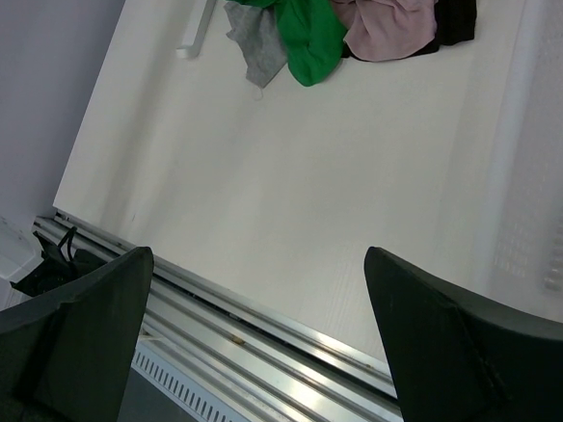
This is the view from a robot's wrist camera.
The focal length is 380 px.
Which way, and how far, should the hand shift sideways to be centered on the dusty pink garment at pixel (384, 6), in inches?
Probably 5.9 inches right.
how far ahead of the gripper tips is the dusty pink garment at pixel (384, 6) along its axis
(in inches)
About 15.2 inches along the axis.
